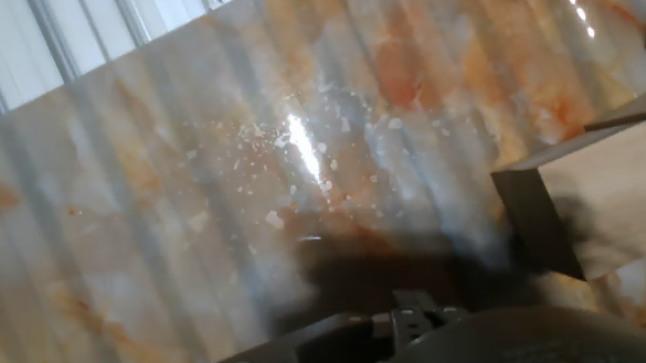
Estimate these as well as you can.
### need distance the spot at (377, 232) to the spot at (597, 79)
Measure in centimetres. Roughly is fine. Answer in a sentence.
The segment joining the spot at (377, 232) and the spot at (597, 79) has a length of 16 centimetres.

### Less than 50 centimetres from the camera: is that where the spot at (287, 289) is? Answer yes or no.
Yes.

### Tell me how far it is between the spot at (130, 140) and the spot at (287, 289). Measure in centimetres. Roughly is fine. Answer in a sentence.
Taking depth into account, the spot at (130, 140) and the spot at (287, 289) are 12 centimetres apart.

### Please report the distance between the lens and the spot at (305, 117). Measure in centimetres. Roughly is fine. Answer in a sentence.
The spot at (305, 117) lies at roughly 29 centimetres from the camera.

